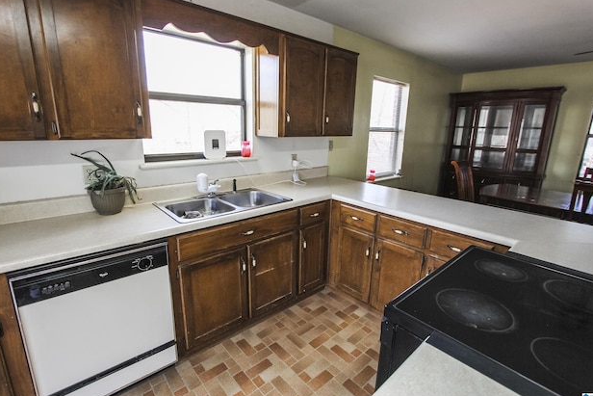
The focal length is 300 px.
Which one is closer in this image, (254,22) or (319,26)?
(254,22)

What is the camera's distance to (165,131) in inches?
84.8

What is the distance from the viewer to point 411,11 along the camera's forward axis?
2.47 meters

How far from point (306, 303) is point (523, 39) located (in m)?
3.48

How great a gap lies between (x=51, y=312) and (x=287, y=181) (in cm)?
194

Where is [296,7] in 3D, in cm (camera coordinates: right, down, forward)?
(0, -162, 251)

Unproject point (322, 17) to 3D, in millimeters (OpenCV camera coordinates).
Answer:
(244, -1659, 2719)

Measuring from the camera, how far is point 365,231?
2.27 metres

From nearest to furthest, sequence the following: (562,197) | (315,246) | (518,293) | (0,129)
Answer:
(518,293)
(0,129)
(315,246)
(562,197)

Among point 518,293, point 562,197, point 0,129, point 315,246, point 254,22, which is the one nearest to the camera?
point 518,293

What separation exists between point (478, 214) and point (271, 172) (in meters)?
1.67

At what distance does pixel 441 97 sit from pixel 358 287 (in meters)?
3.60

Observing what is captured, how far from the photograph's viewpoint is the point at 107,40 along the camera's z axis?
1.52m

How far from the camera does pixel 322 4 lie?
2.41 m

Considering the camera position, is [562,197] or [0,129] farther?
[562,197]

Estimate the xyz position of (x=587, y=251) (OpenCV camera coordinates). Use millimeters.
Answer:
(1401, 259, 1416)

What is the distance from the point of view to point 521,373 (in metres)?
0.68

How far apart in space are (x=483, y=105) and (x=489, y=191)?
194 centimetres

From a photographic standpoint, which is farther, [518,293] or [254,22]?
[254,22]

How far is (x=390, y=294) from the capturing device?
2203 mm

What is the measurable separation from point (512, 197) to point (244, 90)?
9.27ft

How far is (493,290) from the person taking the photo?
1043 mm

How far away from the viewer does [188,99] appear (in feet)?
7.21
